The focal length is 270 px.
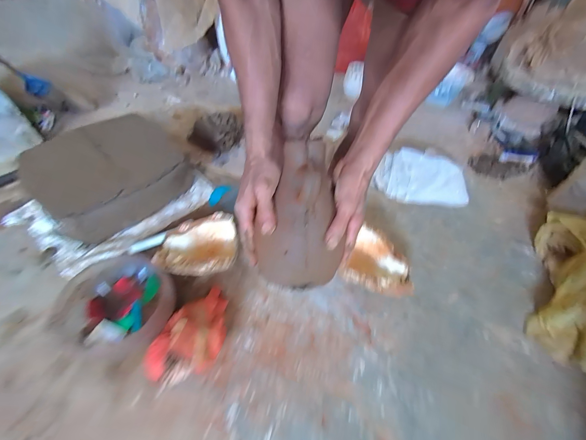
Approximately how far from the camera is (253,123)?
0.39 metres

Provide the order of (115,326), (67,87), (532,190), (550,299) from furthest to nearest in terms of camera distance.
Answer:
(67,87)
(532,190)
(550,299)
(115,326)

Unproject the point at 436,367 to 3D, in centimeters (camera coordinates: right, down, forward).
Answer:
(37.0, 38.0, 70.2)

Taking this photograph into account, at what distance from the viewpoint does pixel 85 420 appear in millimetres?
596

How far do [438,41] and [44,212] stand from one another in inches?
46.83

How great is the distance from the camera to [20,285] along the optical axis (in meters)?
0.78

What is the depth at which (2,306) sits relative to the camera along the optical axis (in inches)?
29.04

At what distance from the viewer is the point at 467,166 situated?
1220 millimetres

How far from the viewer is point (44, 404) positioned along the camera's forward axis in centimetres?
60.2

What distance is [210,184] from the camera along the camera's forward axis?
105.0 cm

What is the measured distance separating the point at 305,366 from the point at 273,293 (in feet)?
0.69

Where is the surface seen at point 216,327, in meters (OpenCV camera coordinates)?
(-0.183, 0.257, 0.655)

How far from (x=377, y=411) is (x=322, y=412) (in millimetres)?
128

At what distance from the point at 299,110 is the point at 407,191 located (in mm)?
716

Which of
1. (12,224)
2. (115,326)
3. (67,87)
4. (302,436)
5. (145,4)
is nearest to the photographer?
(302,436)

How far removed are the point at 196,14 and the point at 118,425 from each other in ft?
5.84

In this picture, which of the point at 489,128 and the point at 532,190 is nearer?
the point at 532,190

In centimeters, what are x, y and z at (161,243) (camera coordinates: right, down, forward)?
(-41.7, 7.5, 86.6)

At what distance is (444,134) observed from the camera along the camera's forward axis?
4.631ft

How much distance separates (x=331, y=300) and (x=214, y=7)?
1.69 meters

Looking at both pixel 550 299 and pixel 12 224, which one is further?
pixel 12 224

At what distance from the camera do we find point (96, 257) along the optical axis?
2.711 feet

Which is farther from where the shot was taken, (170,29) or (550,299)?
(170,29)
